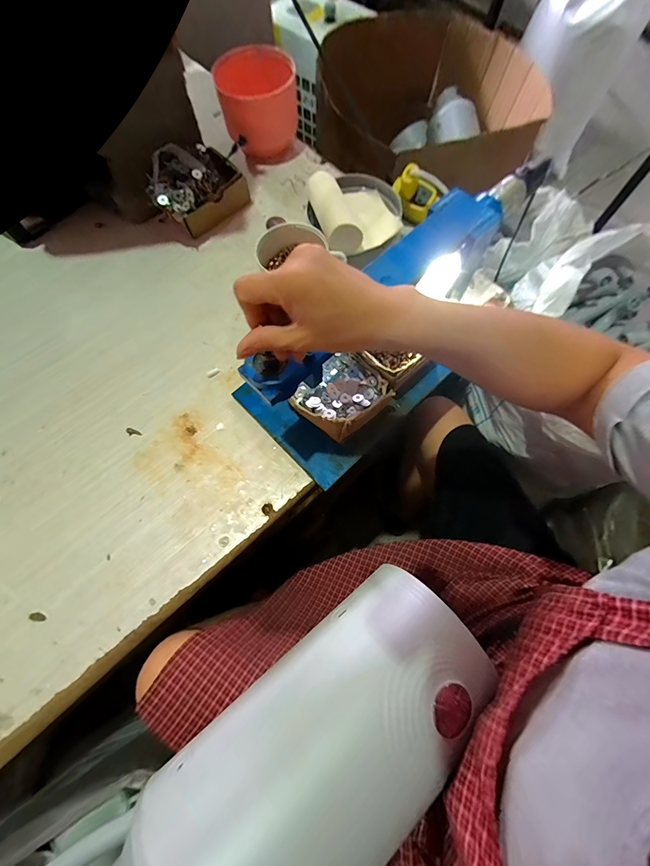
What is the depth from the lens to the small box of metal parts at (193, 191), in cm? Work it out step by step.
Opposite edges: (158, 149), (228, 219)
Physical size across the line of sight ~ 17.1 cm
Size in the image = sqrt((228 - 158)**2 + (219 - 149)**2) = 99 px
Focal length ~ 350 px
Distance = focal length * physical size / size in the image = 350 * 17.1 / 99 = 60.5 cm
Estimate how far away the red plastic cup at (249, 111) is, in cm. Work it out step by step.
Opposite edges: (257, 45), (257, 162)
Physical size across the line of sight ~ 22.0 cm
Size in the image = 162 - 45 = 117 px
Distance = focal length * physical size / size in the image = 350 * 22.0 / 117 = 65.8 cm
